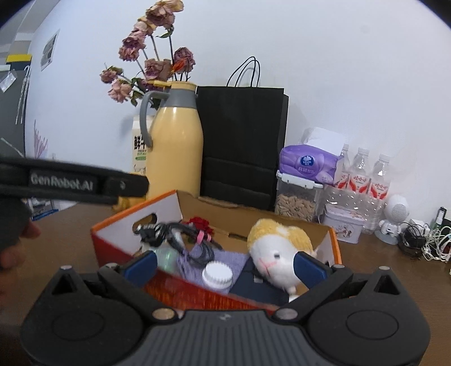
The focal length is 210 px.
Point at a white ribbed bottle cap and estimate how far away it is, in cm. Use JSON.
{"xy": [216, 273], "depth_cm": 25.7}
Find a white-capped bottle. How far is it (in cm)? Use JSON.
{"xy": [359, 179], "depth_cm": 46.1}
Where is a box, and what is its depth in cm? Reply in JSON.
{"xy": [346, 223], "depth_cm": 42.8}
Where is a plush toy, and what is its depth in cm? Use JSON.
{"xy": [273, 243], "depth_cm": 24.4}
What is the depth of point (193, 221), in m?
0.387
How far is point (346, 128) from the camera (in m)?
0.478
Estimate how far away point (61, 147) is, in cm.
108.7
